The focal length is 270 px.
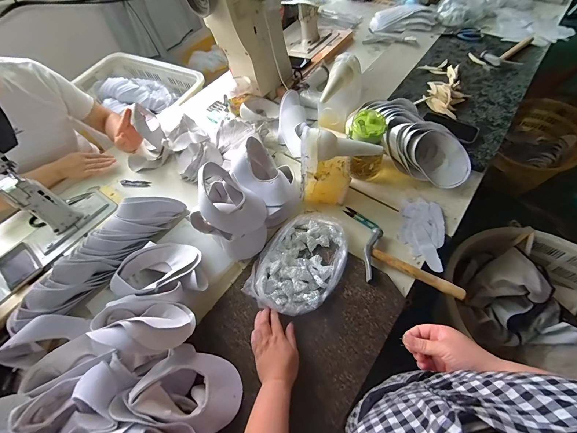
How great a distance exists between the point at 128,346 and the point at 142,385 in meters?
0.066

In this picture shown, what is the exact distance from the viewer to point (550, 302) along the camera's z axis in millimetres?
739

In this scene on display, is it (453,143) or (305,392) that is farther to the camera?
(453,143)

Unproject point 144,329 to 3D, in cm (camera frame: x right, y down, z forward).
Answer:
(-25.0, 19.6, 47.4)

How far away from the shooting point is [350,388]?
0.515 metres

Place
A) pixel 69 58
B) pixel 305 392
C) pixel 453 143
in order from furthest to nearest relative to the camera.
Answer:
pixel 69 58 > pixel 453 143 > pixel 305 392

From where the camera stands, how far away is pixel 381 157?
801 millimetres

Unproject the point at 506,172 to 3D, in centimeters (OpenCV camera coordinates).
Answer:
(111.3, -22.3, 139.1)

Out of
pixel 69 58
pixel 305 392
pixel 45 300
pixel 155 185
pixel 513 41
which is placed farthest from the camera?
pixel 69 58

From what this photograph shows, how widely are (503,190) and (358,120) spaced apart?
1246 mm

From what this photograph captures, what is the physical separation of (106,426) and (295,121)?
877 millimetres

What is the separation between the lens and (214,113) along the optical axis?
1.028 metres

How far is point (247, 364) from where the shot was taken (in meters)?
0.552

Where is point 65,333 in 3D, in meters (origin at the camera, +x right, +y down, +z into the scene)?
(-0.478, 0.251, 0.584)

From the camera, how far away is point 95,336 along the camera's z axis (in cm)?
43.3

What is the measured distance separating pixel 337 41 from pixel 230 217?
1.027 meters

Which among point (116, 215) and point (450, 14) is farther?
point (450, 14)

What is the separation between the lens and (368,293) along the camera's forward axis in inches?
23.87

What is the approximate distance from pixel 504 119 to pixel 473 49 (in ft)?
1.327

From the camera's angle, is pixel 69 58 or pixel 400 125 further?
pixel 69 58

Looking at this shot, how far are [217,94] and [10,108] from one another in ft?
2.051

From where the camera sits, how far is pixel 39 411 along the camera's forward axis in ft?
1.490

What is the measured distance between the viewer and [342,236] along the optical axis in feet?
2.150
